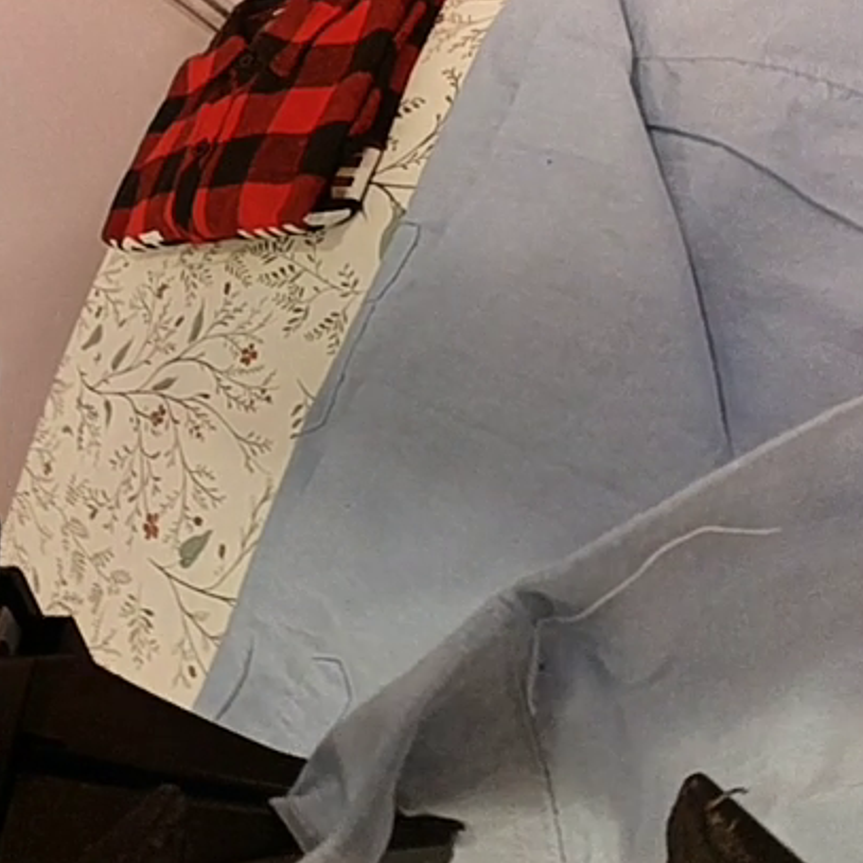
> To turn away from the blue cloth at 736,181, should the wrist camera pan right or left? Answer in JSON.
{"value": "left"}
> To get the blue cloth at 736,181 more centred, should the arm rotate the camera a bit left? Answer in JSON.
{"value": "no"}
